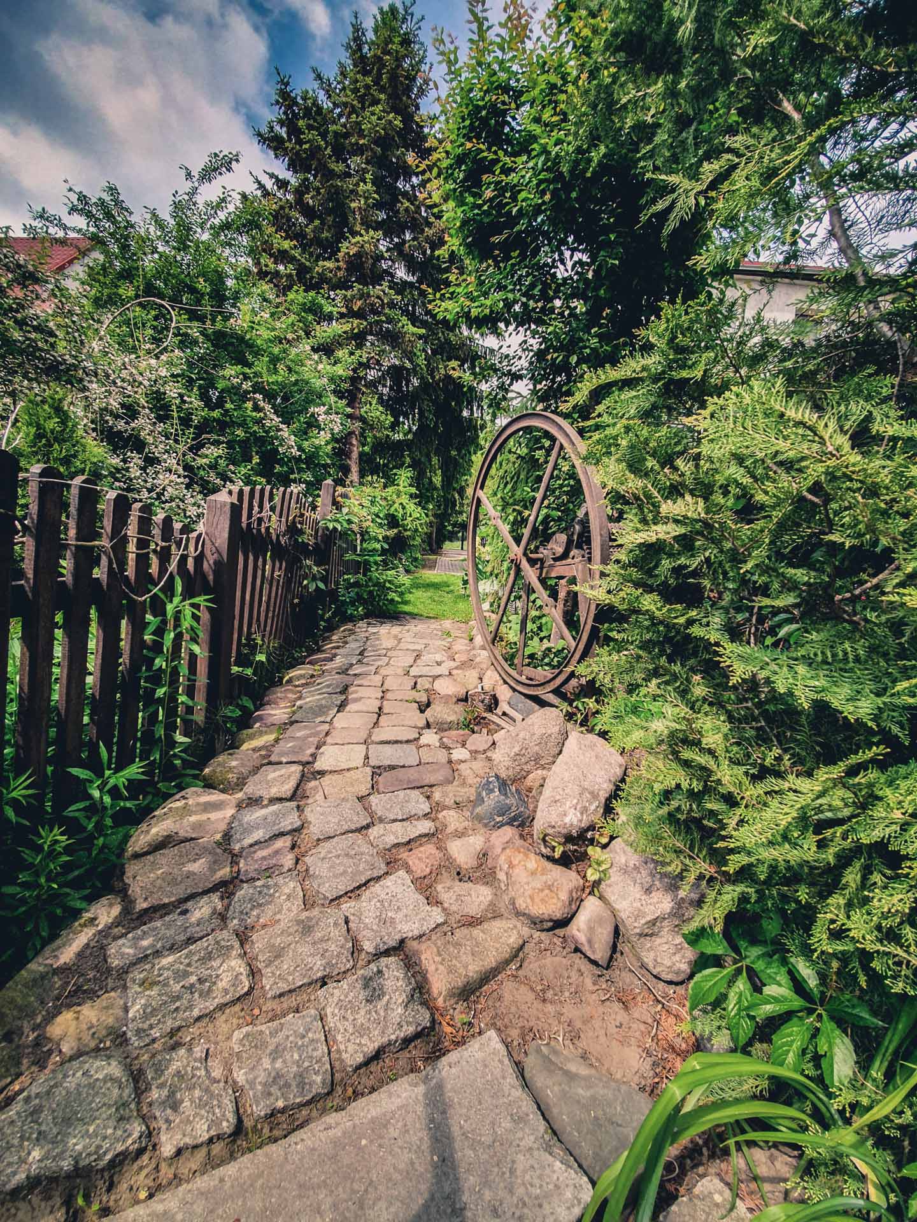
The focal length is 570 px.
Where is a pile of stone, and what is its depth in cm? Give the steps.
Location: (567, 827)
Edges: (502, 732), (668, 981)
Span in pixels = sqrt((668 - 502)^2 + (981 - 732)^2) = 299 px
Actual span: about 81.7 cm
Depth = focal length * actual span / span in pixels = 570 * 81.7 / 299 = 155.7 cm
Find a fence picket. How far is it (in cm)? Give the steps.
Location: (39, 622)
Edges: (37, 793), (46, 468)
Span in pixels = sqrt((46 - 37)^2 + (793 - 468)^2) = 325 px
Actual span: about 81.6 cm
Depth = focal length * actual span / span in pixels = 570 * 81.6 / 325 = 143.1 cm
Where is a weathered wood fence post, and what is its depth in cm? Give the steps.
Location: (219, 603)
Edges: (212, 715), (224, 492)
Span in pixels = sqrt((224 - 212)^2 + (715 - 492)^2) = 223 px
Actual span: about 84.5 cm
Depth = focal length * actual span / span in pixels = 570 * 84.5 / 223 = 216.0 cm
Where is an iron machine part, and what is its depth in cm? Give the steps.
Location: (543, 559)
Edges: (540, 695), (548, 412)
Span in pixels = sqrt((548 - 540)^2 + (695 - 412)^2) = 283 px
Actual span: about 115.5 cm
Depth = focal length * actual span / span in pixels = 570 * 115.5 / 283 = 232.6 cm
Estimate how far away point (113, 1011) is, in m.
1.177
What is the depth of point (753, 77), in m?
1.365
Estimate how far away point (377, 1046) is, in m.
1.151
